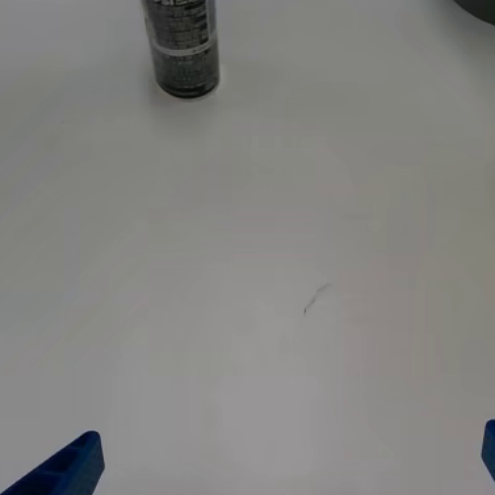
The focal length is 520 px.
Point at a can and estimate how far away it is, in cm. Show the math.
Location: (177, 13)
Edges: (144, 15), (216, 10)
Size in the image = sqrt((216 - 144)^2 + (15 - 10)^2) = 72 px
Real size: about 4.7 cm
Distance = focal length * real size / size in the image = 520 * 4.7 / 72 = 33.9 cm
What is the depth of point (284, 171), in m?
0.388
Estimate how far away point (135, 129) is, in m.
0.386
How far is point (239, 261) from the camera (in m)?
0.356
